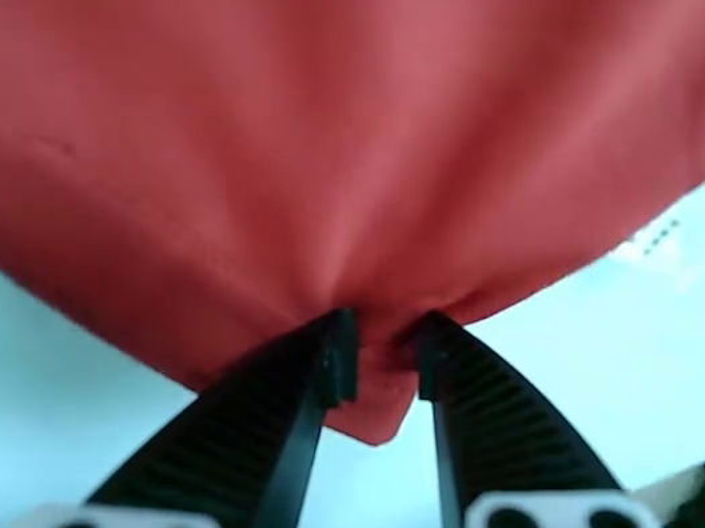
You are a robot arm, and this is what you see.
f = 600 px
depth reading for the point at 255,136:
11.3 centimeters
the point at 498,296 z distance from camera:
13.3 centimeters
the point at 573,162 distance from the point at 498,296:
3.3 centimeters
